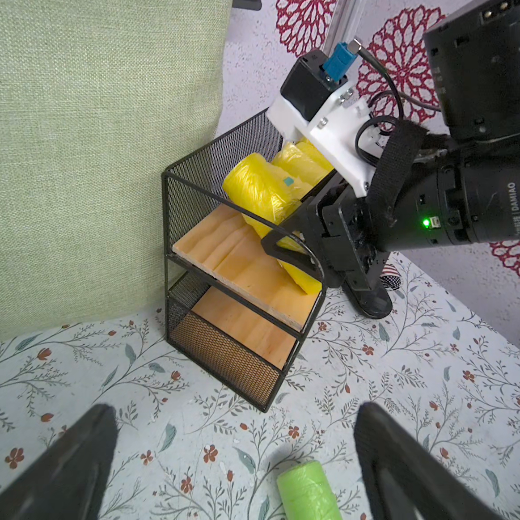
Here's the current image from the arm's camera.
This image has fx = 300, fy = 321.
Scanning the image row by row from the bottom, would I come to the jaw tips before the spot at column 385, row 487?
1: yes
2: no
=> 2: no
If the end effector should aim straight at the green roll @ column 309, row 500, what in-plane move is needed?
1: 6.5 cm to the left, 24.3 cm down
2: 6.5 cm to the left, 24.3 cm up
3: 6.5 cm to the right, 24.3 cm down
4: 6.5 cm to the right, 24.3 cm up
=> 3: 6.5 cm to the right, 24.3 cm down
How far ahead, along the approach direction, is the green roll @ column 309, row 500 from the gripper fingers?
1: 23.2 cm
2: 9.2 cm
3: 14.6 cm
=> 2: 9.2 cm
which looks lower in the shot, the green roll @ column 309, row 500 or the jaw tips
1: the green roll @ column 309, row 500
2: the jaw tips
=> 1: the green roll @ column 309, row 500
